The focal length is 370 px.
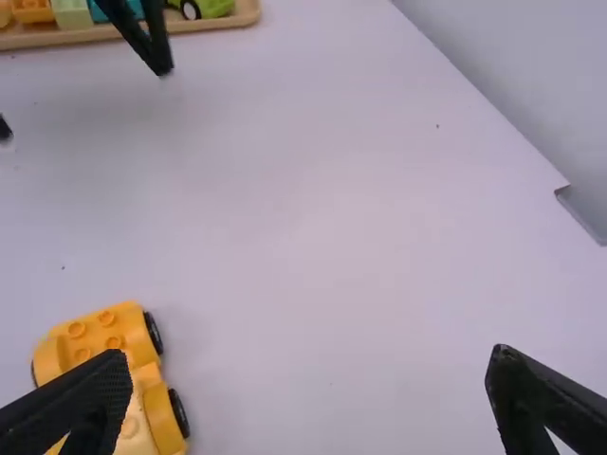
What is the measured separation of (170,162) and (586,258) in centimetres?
36.2

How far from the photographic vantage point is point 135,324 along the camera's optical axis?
205 mm

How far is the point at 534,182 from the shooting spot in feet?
1.174

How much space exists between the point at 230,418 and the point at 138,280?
109 mm

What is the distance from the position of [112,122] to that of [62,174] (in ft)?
0.216

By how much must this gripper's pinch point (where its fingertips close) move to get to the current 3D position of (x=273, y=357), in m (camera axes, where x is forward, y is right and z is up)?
(0.140, -0.020, -0.045)

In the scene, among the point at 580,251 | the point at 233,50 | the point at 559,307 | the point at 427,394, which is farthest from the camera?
the point at 233,50

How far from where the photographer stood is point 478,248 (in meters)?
0.303

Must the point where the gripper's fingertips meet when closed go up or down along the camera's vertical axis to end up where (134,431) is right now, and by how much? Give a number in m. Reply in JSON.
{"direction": "down", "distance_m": 0.058}

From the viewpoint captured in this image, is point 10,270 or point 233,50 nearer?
point 10,270

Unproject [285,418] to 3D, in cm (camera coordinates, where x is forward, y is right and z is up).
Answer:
(21.7, -1.1, -10.9)

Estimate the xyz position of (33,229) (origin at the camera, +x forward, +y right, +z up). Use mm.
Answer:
(259, -191, 1)

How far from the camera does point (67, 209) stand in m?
0.271

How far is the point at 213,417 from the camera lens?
0.212 m

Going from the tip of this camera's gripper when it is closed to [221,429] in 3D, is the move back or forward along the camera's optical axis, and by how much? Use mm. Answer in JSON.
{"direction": "forward", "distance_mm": 114}

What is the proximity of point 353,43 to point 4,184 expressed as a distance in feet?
1.249

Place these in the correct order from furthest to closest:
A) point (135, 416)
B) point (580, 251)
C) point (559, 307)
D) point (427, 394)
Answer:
1. point (580, 251)
2. point (559, 307)
3. point (427, 394)
4. point (135, 416)

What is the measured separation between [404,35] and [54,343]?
0.490 m

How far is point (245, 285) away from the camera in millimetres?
258

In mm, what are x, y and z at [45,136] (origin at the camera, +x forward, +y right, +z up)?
(304, -214, 79)

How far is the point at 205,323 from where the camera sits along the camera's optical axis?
24.0cm

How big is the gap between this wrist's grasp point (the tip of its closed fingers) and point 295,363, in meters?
0.148

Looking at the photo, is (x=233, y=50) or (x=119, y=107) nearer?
(x=119, y=107)

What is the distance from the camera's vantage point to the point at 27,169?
0.936 feet

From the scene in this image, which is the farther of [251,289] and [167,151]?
[167,151]

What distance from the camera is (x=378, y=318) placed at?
258 millimetres

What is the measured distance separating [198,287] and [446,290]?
180 millimetres
